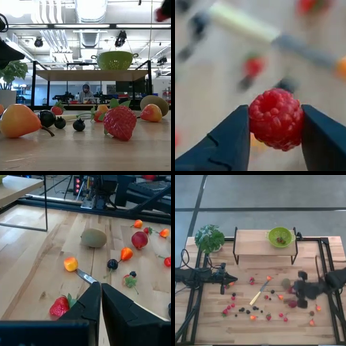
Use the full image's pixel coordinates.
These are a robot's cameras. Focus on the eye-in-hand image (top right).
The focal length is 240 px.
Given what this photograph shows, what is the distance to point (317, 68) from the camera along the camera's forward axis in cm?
33.5

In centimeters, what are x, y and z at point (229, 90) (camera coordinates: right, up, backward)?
(-4.1, -0.7, -31.6)

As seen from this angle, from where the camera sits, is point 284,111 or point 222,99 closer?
point 284,111

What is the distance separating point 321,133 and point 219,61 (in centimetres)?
26.8

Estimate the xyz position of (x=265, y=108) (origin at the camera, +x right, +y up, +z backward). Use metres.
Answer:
(0.002, -0.009, -0.099)

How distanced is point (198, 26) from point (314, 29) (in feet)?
0.57

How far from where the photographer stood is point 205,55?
335 millimetres

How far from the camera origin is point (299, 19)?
367mm

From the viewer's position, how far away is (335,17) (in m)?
0.37

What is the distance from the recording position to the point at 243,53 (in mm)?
339

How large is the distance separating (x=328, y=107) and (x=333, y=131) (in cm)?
24.3

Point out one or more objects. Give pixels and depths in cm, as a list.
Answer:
- raspberry [275, 117]: 9.6 cm

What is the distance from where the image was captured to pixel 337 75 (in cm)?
33.2

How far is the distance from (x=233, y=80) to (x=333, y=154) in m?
0.26

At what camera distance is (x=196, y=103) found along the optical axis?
0.31 meters

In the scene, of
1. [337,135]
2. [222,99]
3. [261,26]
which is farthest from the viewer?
[261,26]

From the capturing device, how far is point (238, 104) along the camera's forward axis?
0.31m
